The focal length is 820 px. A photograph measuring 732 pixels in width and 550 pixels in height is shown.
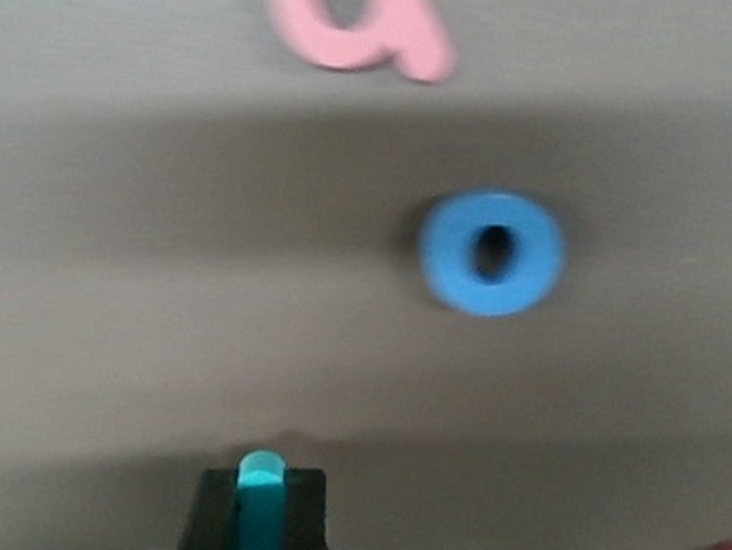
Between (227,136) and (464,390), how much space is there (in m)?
0.071

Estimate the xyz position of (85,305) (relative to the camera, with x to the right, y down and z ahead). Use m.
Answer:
(-0.057, 0.006, 0.164)

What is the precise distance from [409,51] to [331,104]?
1.9 centimetres

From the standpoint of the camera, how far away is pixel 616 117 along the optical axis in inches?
6.32

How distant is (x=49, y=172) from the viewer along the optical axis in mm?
156

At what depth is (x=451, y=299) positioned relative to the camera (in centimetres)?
16.2

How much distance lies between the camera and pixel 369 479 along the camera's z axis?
0.587ft

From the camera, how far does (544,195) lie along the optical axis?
0.538 ft

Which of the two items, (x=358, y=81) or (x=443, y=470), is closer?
(x=358, y=81)

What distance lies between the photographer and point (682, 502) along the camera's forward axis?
7.28 inches

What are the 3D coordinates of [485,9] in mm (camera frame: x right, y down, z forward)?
(23, -50, 153)

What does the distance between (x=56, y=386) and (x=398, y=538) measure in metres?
0.080

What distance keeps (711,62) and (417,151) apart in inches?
2.32

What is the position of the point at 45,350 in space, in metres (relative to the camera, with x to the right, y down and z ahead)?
(-0.066, 0.015, 0.166)

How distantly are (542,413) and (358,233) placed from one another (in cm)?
5.5

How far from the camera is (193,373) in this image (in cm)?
17.0

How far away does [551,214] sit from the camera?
16.5cm

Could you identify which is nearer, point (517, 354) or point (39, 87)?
point (39, 87)

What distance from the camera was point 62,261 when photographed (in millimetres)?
161

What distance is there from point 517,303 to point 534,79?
43mm
